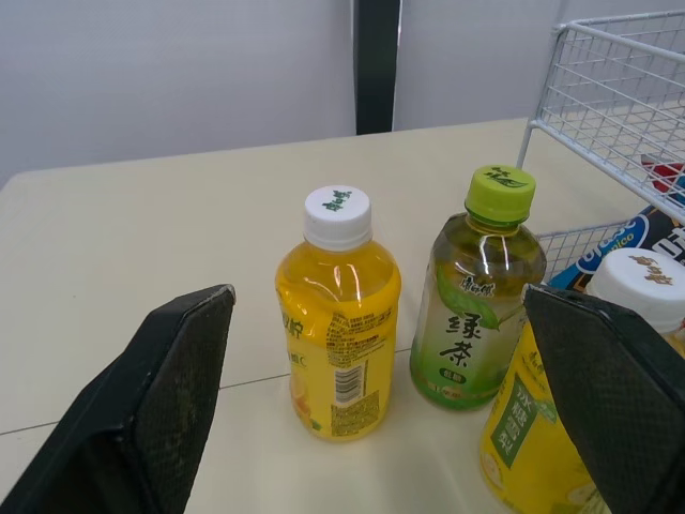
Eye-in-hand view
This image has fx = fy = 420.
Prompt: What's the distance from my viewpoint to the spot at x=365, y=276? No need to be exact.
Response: 19 cm

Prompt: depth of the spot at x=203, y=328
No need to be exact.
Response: 8 cm

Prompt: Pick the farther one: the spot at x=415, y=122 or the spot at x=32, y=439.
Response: the spot at x=415, y=122

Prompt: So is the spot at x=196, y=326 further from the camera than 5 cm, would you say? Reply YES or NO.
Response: YES

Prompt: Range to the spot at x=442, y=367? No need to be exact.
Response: 25 cm

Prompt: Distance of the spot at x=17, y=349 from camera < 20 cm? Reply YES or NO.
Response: NO

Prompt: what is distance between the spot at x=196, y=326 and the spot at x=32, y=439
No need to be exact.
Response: 27 cm

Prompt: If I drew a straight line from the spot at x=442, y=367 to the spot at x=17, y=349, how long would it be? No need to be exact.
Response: 32 cm

